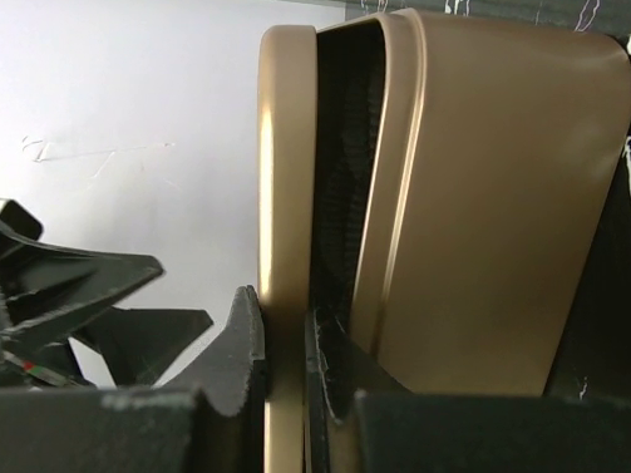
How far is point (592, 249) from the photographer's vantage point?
5.06 inches

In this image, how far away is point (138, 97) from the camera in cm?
46.3

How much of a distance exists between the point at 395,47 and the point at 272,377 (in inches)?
3.27

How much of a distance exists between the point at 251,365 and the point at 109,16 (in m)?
0.475

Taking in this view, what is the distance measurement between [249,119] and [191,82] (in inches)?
2.60

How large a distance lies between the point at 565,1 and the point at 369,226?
9.2 cm

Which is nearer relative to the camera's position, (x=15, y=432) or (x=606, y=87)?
(x=15, y=432)

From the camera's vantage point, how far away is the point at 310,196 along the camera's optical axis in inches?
4.26

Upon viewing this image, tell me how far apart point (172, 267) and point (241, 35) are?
0.237 meters

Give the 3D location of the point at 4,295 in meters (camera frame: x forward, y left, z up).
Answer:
(0.252, 0.165, -0.031)

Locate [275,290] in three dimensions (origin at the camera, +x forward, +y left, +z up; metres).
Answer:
(0.115, 0.009, -0.013)

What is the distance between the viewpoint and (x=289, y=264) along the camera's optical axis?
0.113m

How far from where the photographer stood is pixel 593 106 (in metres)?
0.116

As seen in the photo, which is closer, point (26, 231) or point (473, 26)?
point (473, 26)

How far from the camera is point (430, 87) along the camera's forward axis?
0.359 ft

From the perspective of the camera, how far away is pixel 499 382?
14.1 centimetres

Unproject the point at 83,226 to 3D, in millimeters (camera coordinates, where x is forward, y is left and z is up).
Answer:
(453, 219, 9)

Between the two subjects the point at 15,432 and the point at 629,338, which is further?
the point at 629,338

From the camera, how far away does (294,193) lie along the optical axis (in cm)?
10.8

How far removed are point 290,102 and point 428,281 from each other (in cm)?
5.6

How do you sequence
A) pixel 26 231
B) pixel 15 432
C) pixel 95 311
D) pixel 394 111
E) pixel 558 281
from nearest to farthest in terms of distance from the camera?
pixel 15 432, pixel 394 111, pixel 558 281, pixel 95 311, pixel 26 231

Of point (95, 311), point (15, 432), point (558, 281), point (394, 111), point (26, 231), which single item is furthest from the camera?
point (26, 231)

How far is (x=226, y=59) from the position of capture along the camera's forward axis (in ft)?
1.567
